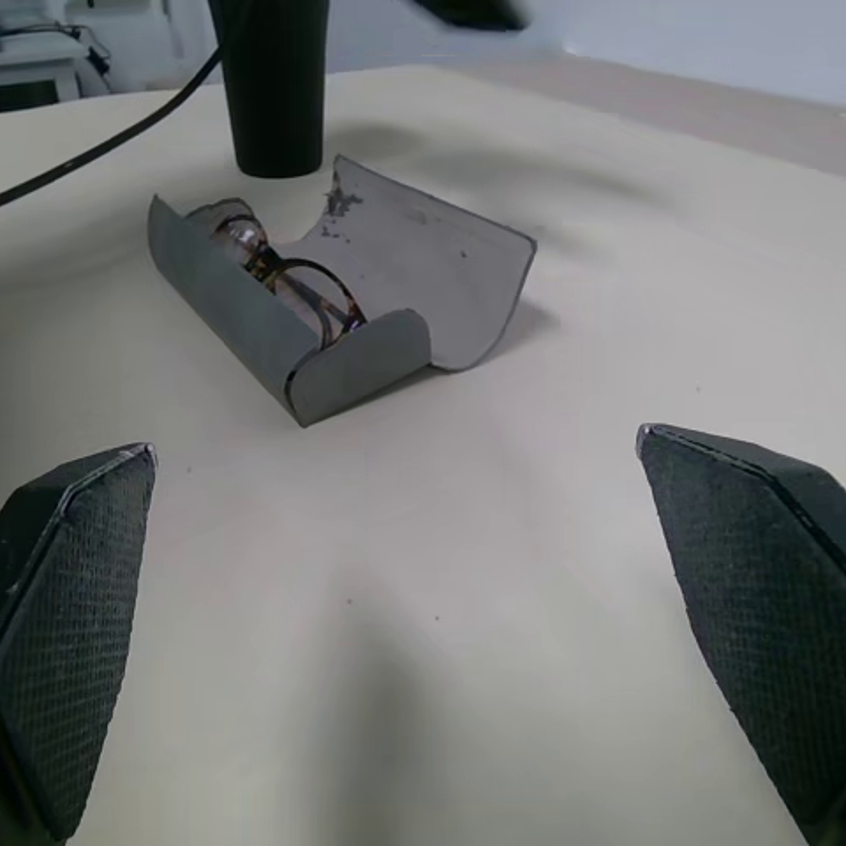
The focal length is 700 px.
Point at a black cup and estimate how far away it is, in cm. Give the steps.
Position in the image: (275, 48)
Edge pixels: (226, 89), (323, 89)
Apparent size = 323 − 226 = 97 px
True size ≈ 6.2 cm
Depth = focal length × true size / apparent size = 700 × 6.2 / 97 = 44.7 cm
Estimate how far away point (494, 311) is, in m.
0.27
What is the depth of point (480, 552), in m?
0.19
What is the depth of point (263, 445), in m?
0.23
